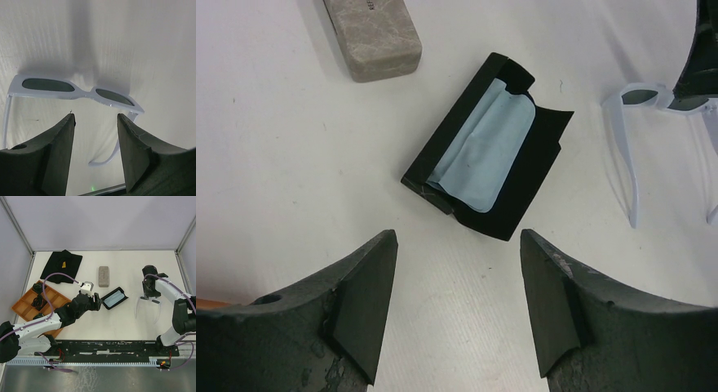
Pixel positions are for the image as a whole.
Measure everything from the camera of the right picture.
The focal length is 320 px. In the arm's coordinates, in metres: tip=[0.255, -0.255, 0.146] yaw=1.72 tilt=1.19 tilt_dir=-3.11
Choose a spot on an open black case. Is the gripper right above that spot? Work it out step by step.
Open black case: at (543, 156)
Spot straight below the gripper: (416, 261)
Error right in the image ≈ 0.113 m
Error up in the image ≈ 0.096 m
Image right, in the arm's axes = (cos(yaw), sin(yaw)) = (cos(1.72), sin(1.72)) = (-0.149, 0.989)
Image up, in the arm's axes = (-sin(yaw), cos(yaw)) = (-0.989, -0.149)
Move = error right · image right + error up · image up = 0.113 · (-0.149, 0.989) + 0.096 · (-0.989, -0.149) = (-0.112, 0.097) m
Goal = tip + move = (0.255, -0.255) + (-0.112, 0.097) = (0.143, -0.158) m
Length of the move = √((-0.112)² + 0.097²) = 0.148 m
Lined up (within 0.02 m)? 0.148 ≥ 0.02, so no
